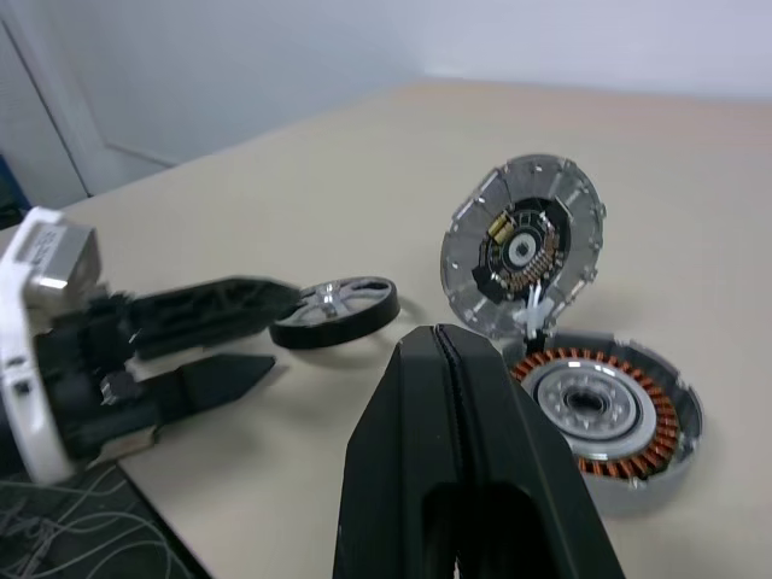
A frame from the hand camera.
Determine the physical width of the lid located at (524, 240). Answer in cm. 8.8 cm.
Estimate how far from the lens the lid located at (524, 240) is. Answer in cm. 22.4 cm.
